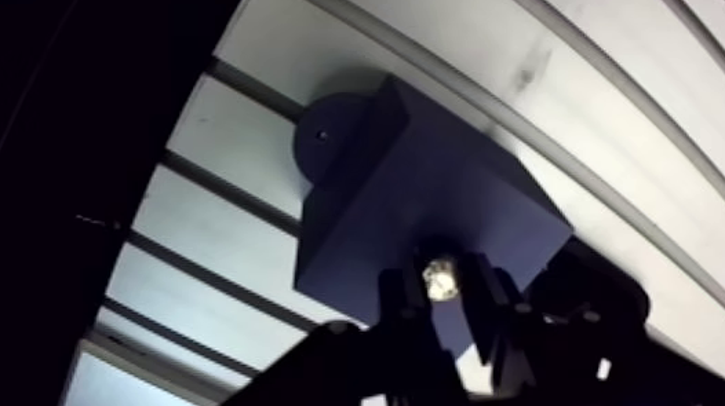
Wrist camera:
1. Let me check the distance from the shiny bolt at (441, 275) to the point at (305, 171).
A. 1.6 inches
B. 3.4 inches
B
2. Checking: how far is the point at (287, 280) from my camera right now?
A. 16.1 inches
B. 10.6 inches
B
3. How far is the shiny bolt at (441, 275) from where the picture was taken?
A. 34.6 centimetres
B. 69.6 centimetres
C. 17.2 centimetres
C
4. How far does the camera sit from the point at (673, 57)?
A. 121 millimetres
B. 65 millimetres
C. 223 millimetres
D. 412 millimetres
C
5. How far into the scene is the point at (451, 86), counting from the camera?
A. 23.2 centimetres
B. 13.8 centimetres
A
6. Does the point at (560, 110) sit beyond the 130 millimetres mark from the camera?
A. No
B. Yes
B
